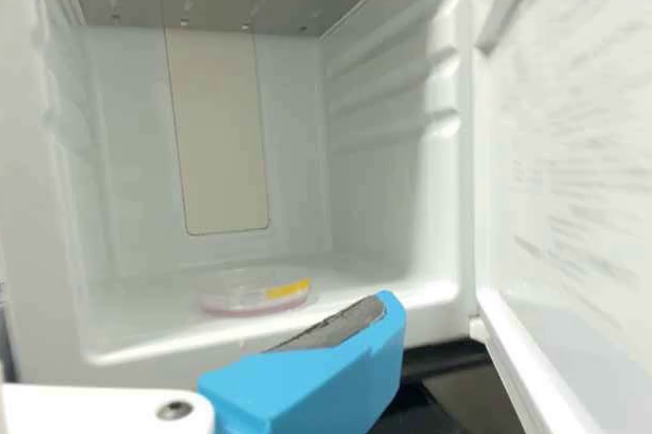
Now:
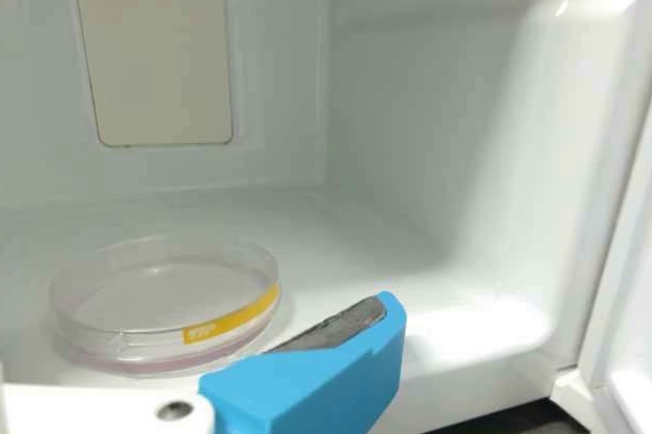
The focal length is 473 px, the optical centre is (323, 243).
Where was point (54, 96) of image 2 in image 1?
[158, 205]
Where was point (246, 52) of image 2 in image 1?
[277, 169]
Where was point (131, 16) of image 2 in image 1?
[207, 155]
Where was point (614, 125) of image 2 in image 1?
[462, 180]
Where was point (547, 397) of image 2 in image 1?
[468, 335]
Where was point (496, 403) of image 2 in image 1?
[433, 334]
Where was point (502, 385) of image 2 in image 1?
[434, 323]
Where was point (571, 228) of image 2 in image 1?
[455, 233]
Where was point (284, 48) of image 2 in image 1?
[301, 166]
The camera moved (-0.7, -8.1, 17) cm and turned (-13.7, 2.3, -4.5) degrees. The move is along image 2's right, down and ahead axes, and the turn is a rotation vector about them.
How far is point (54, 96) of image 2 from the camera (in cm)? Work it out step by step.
Match in image 1: (158, 205)
Lens distortion: small
Corrected for the turn = (158, 205) rotated by (13.7, -2.3, 4.5) degrees = (135, 70)
Shift in x = 135 - 54 = 81 px
Pixels from centre = 135 - 323 = -188 px
Depth = (focal length * move right - pixels from centre * move ahead) / shift = (473 * (-0.7) - (-188) * 17) / 81 = (-331.1 - (-3196)) / 81 = 2864.9 / 81 = 35.4 cm
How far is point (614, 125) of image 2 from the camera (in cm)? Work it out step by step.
Match in image 1: (462, 180)
Lens distortion: small
Corrected for the turn = (462, 180) rotated by (13.7, -2.3, 4.5) degrees = (459, 72)
Shift in x = 459 - 614 = -155 px
Pixels from centre = 459 - 323 = 136 px
Depth = (focal length * move right - pixels from centre * move ahead) / shift = (473 * (-0.7) - 136 * 17) / (-155) = (-331.1 - 2312) / (-155) = -2643.1 / (-155) = 17.1 cm
